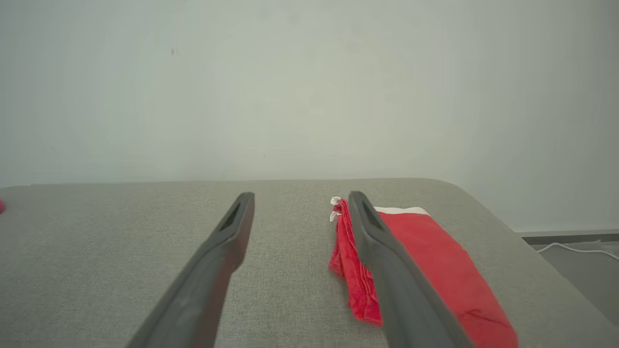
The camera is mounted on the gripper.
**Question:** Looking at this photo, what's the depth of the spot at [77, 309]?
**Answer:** 0.221 m

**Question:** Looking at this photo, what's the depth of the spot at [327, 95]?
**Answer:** 0.550 m

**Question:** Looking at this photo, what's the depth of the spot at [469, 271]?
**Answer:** 0.250 m

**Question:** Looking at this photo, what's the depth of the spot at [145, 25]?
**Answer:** 0.479 m

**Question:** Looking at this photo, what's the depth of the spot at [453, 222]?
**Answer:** 0.368 m

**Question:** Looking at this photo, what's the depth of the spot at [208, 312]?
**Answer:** 0.063 m

